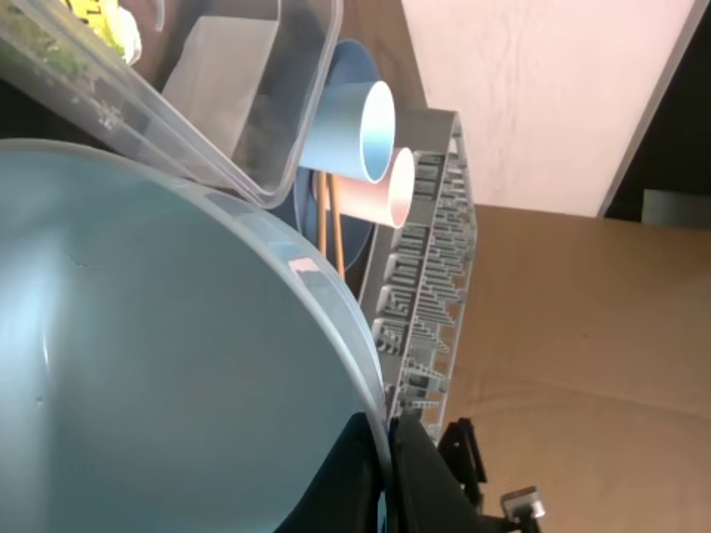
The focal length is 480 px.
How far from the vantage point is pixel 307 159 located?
370mm

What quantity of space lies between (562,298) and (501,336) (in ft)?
0.545

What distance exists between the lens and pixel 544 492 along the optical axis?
995 mm

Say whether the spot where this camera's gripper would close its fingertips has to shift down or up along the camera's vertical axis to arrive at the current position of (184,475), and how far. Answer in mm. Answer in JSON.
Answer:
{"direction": "down", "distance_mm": 28}

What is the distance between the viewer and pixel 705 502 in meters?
0.900

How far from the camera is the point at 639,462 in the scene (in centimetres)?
95.5

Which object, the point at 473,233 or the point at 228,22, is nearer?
the point at 228,22

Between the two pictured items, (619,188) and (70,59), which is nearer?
(70,59)

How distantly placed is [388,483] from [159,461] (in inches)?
3.71

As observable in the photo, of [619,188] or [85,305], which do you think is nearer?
[85,305]

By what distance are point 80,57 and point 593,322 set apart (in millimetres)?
1126

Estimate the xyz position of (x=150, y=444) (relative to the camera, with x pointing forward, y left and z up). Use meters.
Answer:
(0.142, 0.060, -0.052)

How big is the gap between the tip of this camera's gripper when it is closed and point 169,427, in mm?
75

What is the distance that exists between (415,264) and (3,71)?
1.470 feet

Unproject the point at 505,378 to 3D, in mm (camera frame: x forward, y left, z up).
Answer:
(1086, -345, -256)

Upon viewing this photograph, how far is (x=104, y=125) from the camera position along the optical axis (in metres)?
0.180

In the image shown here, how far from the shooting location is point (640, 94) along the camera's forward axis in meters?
0.699

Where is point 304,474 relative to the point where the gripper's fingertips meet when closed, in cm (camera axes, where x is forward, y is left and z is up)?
(3.6, 1.7, -2.3)

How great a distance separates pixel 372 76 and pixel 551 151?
22.61 inches

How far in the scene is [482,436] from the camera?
3.491 feet

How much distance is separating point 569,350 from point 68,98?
1.092m

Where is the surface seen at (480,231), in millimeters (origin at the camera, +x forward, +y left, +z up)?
(1192, -314, 87)

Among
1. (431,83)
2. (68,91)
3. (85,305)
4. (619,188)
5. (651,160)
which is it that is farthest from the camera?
(619,188)

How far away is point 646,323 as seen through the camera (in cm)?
102.2

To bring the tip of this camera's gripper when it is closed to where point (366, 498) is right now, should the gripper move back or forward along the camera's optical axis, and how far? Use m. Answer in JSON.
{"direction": "back", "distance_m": 0.033}

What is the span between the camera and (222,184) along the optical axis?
203mm

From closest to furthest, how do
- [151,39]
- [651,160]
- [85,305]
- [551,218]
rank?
[85,305]
[151,39]
[651,160]
[551,218]
